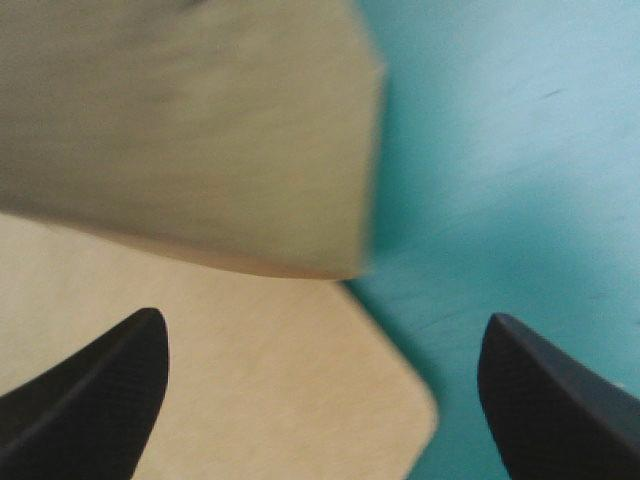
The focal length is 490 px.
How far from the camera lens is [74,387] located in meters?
0.08

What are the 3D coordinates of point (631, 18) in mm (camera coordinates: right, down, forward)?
(125, -79, 199)

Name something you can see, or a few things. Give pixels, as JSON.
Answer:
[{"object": "wall", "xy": [190, 130]}]

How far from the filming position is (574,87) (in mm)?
207

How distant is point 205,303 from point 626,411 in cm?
23.6

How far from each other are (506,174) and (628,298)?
6.9 centimetres

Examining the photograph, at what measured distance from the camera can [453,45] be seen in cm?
22.6

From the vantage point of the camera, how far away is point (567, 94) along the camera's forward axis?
0.21 meters

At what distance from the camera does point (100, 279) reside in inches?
12.49

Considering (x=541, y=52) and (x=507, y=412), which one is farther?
(x=541, y=52)

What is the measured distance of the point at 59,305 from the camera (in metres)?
0.33

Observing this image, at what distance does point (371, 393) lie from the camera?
9.65 inches

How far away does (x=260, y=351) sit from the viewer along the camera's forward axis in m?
0.27

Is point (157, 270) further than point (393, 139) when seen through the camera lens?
Yes

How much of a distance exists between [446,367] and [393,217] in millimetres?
74

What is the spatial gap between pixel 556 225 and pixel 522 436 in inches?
5.18

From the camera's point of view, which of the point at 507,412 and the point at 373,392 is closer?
the point at 507,412

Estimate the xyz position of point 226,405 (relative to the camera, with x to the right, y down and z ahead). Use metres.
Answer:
(-0.052, 0.107, 0.281)
